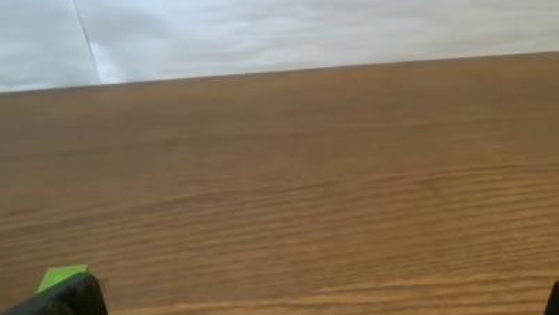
(1) Could you check which is nearer to the camera, the point at (x=488, y=102) or the point at (x=98, y=10)?
Solution: The point at (x=488, y=102)
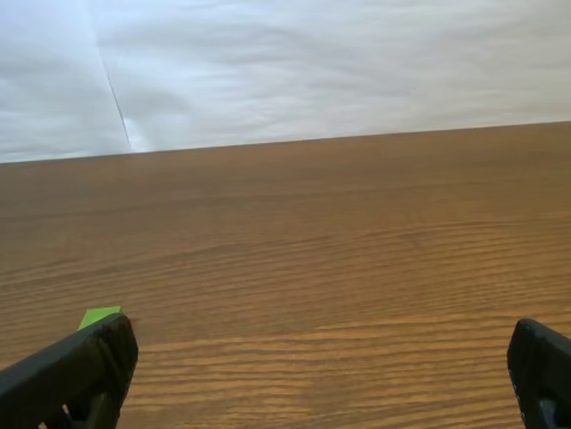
(2) Could you check which is nearer to the camera, the point at (x=202, y=398) or the point at (x=300, y=200)?
Solution: The point at (x=202, y=398)
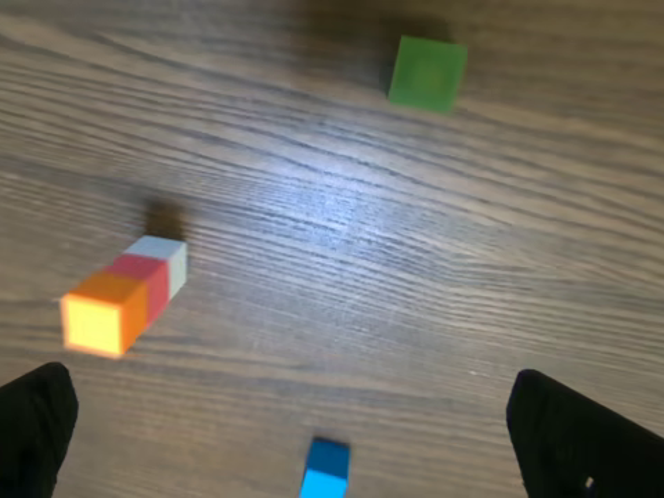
(3) Could you check which is nearer to the camera, the point at (x=512, y=181) or the small green cube at (x=426, y=72)?
Solution: The small green cube at (x=426, y=72)
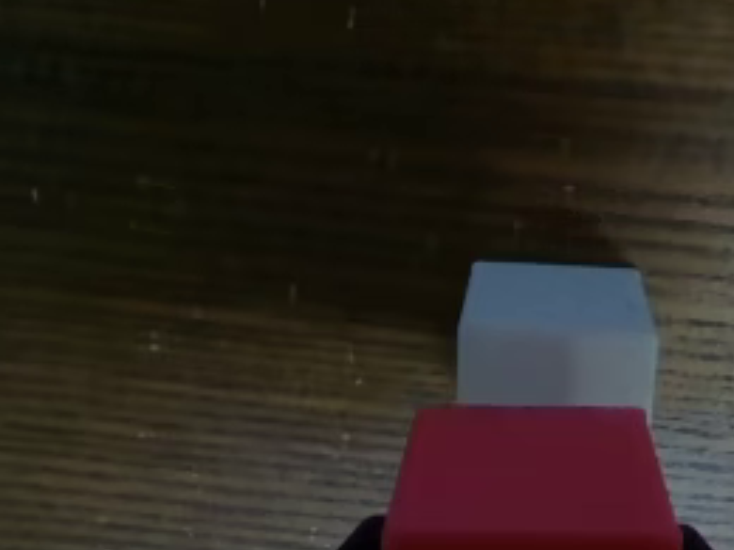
(4) Could you check which is nearer to the camera, the red cube at (x=534, y=537) or the pale grey cube at (x=557, y=337)?
Solution: The red cube
